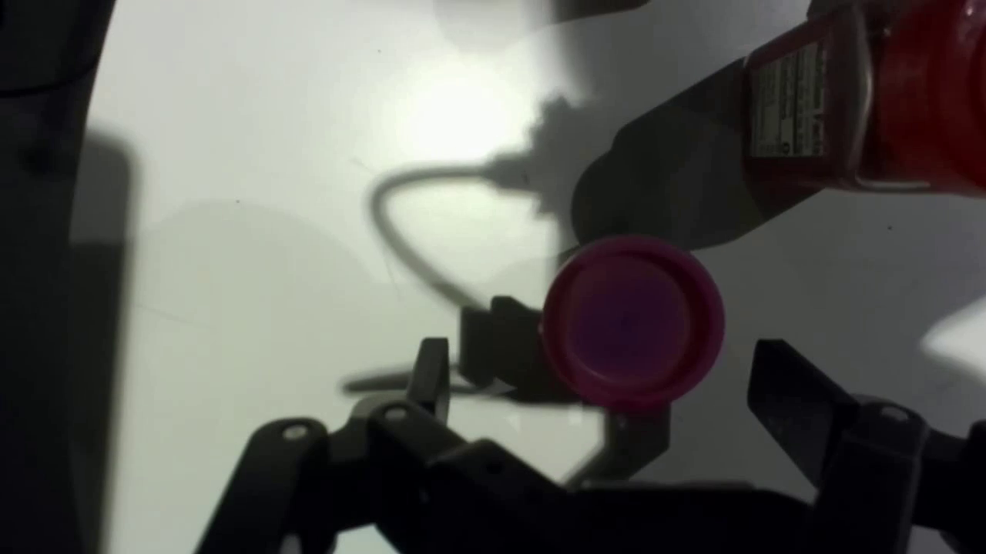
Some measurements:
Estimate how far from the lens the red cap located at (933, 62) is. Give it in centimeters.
around 9.6 cm
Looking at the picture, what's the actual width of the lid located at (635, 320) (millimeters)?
around 50 mm
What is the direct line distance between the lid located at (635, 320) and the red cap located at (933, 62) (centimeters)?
around 8.8 cm
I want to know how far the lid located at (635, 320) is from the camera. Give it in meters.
around 0.160 m
